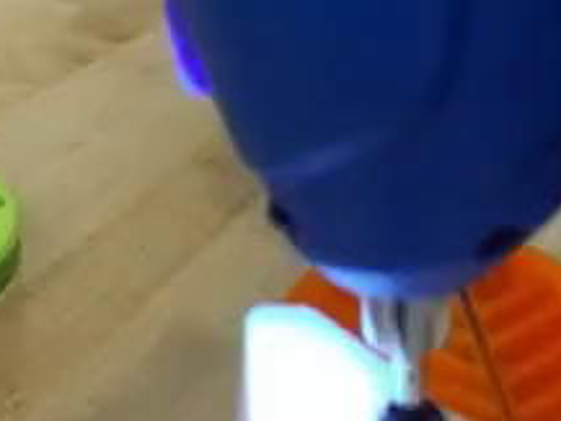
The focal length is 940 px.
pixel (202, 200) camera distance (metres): 0.46
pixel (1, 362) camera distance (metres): 0.35
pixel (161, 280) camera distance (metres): 0.41
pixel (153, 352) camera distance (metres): 0.37
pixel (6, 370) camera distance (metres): 0.35
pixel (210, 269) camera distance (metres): 0.42
